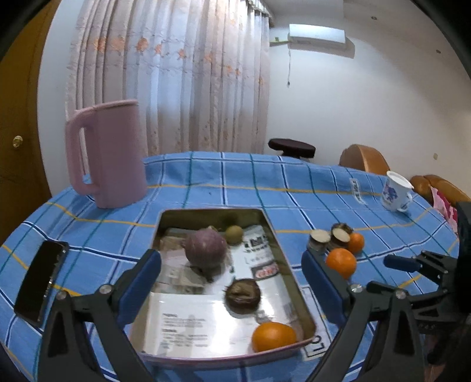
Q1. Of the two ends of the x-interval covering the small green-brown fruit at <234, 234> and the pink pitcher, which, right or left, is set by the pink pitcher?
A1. left

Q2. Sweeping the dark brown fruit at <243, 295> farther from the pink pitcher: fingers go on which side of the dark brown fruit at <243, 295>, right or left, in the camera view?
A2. left

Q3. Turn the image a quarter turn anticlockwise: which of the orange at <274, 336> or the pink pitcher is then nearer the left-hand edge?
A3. the pink pitcher

